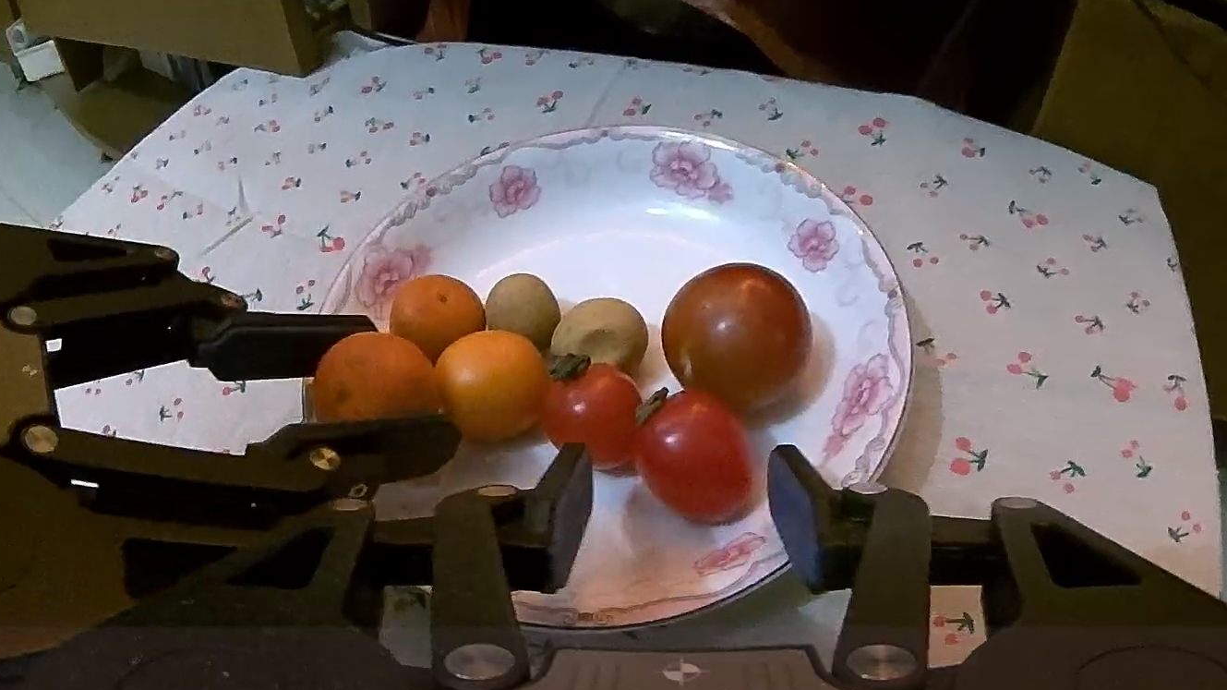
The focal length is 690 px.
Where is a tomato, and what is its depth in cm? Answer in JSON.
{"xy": [695, 455], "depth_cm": 16.5}
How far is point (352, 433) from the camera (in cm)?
13.7
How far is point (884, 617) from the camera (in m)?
0.063
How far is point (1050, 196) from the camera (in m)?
0.272
